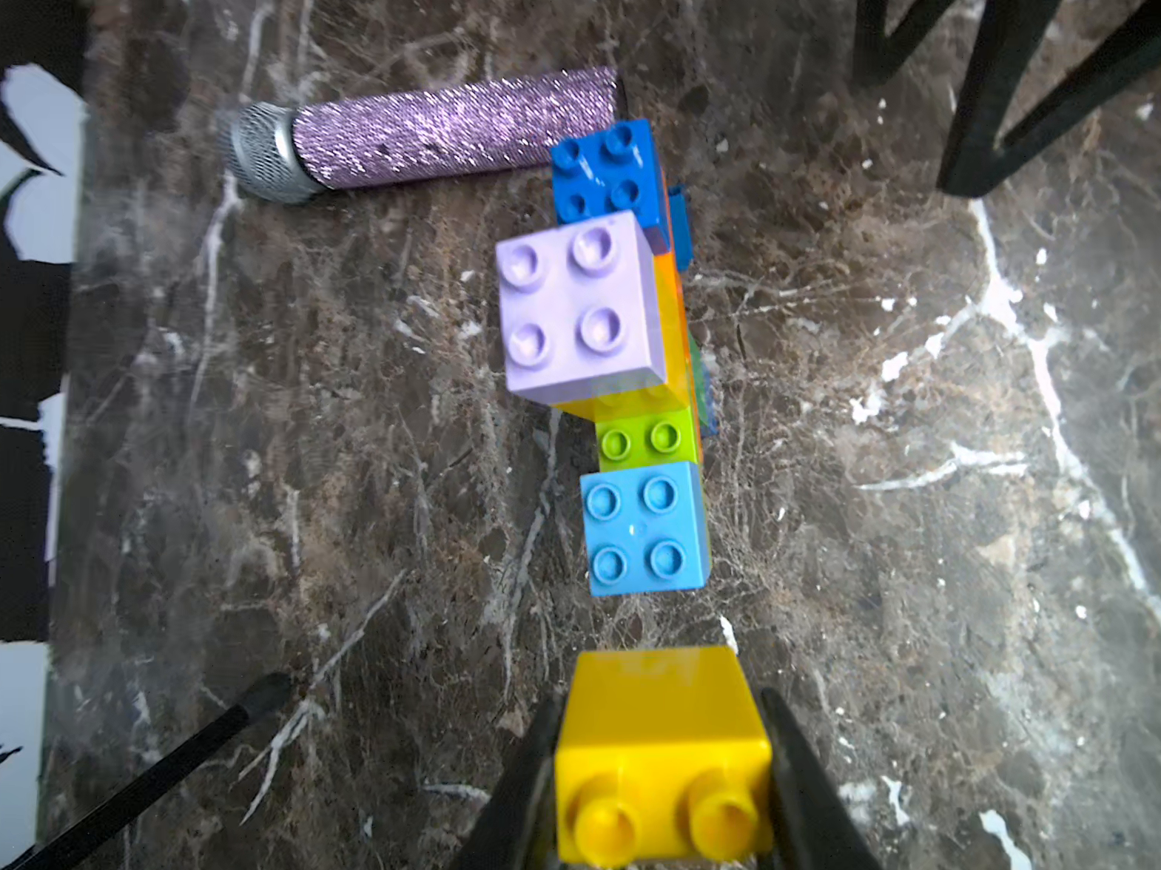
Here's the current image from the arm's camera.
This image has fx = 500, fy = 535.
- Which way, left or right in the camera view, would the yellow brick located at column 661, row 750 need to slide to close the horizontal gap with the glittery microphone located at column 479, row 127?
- Left
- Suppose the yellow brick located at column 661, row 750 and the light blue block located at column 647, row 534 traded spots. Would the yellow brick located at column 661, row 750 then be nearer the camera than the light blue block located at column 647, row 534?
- No
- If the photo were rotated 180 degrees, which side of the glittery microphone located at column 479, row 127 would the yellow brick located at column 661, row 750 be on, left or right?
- Left
